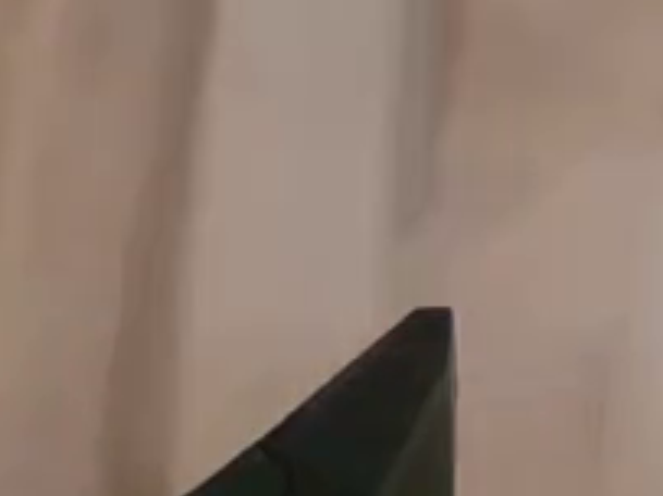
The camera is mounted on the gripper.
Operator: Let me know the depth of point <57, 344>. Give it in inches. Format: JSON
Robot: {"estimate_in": 8.1}
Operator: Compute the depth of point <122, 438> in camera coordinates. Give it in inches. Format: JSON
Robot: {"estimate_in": 7.7}
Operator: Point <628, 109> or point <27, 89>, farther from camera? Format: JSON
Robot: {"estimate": "point <27, 89>"}
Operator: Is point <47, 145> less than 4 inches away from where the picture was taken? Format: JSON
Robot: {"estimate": false}
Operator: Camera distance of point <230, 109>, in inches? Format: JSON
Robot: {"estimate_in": 8.0}
